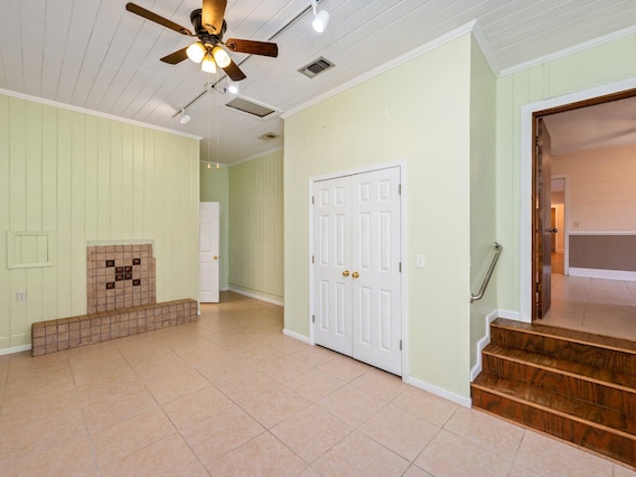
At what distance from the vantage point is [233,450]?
2.00m

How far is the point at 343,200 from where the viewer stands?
3428mm

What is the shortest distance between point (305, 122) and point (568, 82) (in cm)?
281

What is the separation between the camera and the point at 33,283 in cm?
382

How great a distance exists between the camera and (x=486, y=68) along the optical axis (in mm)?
2778

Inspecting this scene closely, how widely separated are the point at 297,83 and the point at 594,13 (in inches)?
105

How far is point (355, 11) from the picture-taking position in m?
2.25

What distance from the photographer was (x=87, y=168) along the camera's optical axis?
4222mm

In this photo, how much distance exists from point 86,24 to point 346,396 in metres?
3.81

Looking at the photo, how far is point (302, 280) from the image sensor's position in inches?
156

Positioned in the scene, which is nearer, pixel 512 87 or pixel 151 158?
pixel 512 87

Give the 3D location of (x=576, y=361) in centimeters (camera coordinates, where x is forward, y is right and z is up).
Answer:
(243, 221, -105)

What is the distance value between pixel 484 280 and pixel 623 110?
3.66 m

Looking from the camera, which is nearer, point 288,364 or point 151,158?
point 288,364

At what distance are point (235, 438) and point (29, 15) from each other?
3.58 metres

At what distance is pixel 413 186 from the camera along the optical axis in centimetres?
277

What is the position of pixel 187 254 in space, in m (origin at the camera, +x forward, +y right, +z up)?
(5.18, -2.27, -0.28)

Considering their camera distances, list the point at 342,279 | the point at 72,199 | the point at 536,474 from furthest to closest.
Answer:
the point at 72,199, the point at 342,279, the point at 536,474

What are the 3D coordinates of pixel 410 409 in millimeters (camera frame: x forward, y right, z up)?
(2412, 772, -1422)

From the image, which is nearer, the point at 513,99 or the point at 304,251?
the point at 513,99

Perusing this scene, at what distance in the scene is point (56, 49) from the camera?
9.14ft

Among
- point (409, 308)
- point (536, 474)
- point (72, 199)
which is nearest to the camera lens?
point (536, 474)

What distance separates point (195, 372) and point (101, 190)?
305 cm
